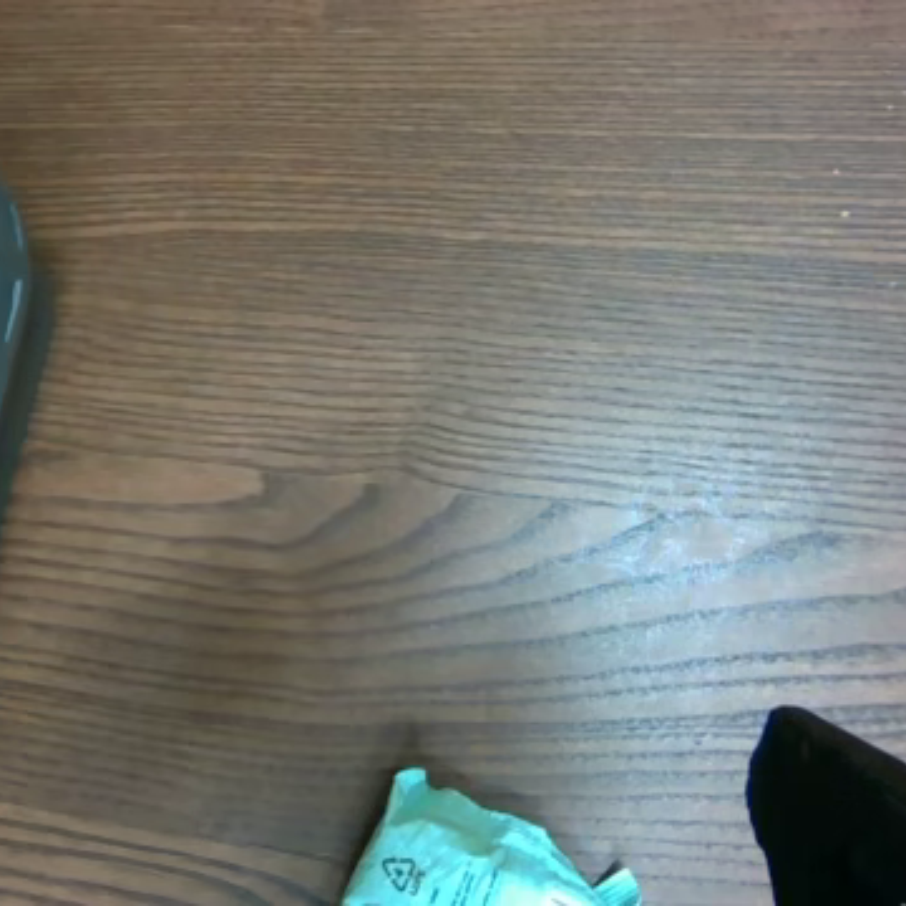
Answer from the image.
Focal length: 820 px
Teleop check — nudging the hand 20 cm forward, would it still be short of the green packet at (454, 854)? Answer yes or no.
No
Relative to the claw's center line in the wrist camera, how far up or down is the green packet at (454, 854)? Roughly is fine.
13 cm down
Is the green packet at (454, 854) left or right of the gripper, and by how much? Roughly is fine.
3 cm right
